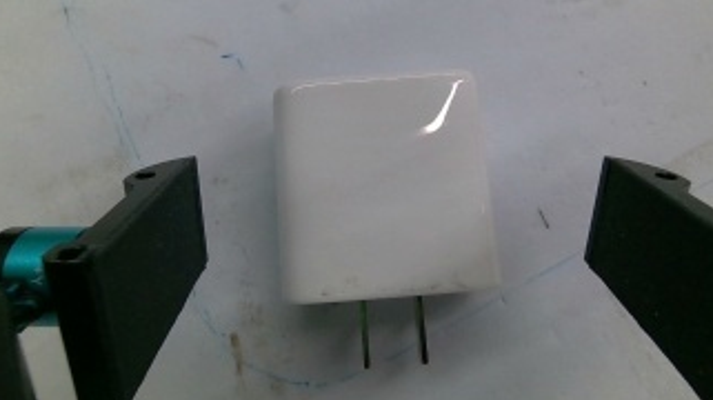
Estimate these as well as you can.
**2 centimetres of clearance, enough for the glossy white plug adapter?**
no

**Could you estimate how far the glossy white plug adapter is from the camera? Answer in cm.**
around 10.2 centimetres

